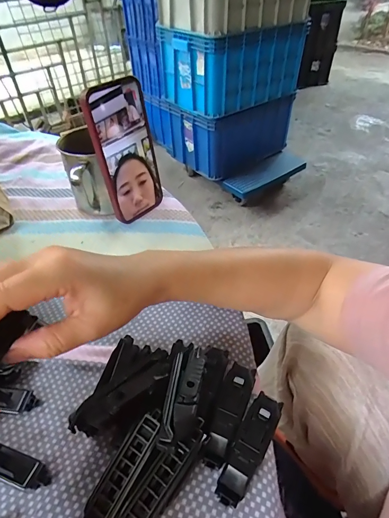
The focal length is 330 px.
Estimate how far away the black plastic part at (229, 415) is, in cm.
25.0
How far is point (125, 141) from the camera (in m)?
0.40
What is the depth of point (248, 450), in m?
0.22
